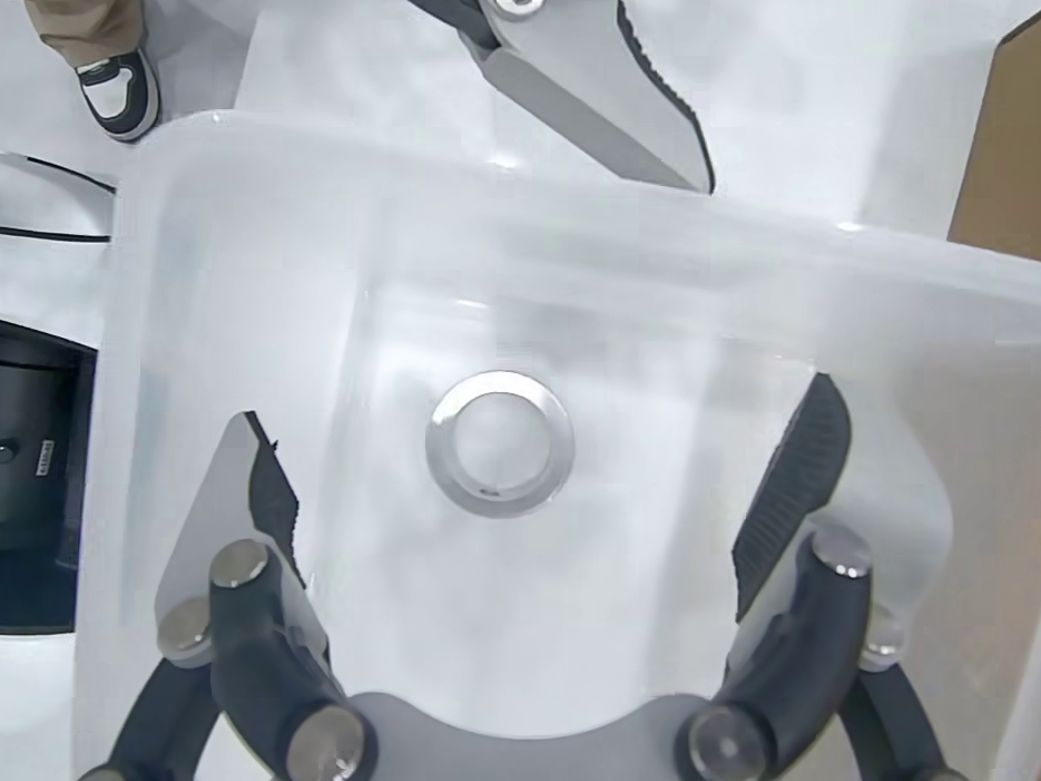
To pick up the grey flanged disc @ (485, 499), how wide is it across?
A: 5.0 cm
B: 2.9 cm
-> A
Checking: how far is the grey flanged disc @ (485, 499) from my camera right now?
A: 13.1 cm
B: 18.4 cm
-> B
